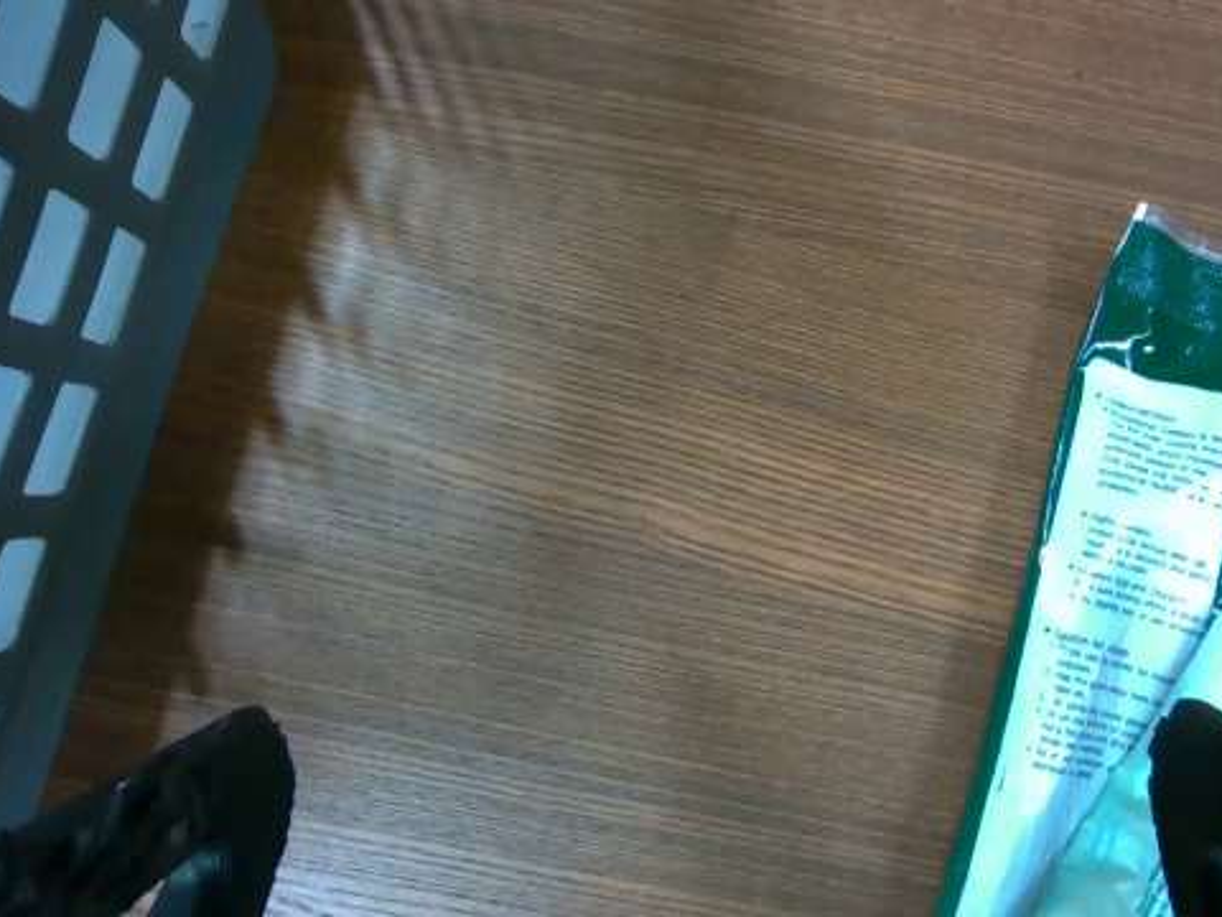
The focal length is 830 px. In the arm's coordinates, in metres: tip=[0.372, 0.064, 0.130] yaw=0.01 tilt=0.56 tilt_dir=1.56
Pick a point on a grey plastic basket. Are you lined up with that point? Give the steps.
Grey plastic basket: at (85, 100)
Spot straight below the gripper: (710, 628)
Error right in the image ≈ -0.128 m
Error up in the image ≈ 0.110 m
Image right, in the arm's axes = (cos(yaw), sin(yaw)) = (cos(0.01), sin(0.01)) = (1.000, 0.010)
Image up, in the arm's axes = (-sin(yaw), cos(yaw)) = (-0.010, 1.000)
Move = error right · image right + error up · image up = -0.128 · (1.000, 0.010) + 0.110 · (-0.010, 1.000) = (-0.129, 0.109) m
Target = tip + move = (0.372, 0.064) + (-0.129, 0.109) = (0.243, 0.173) m
Length of the move = √((-0.129)² + 0.109²) = 0.169 m
Lined up (within 0.02 m)? 0.169 ≥ 0.02, so no
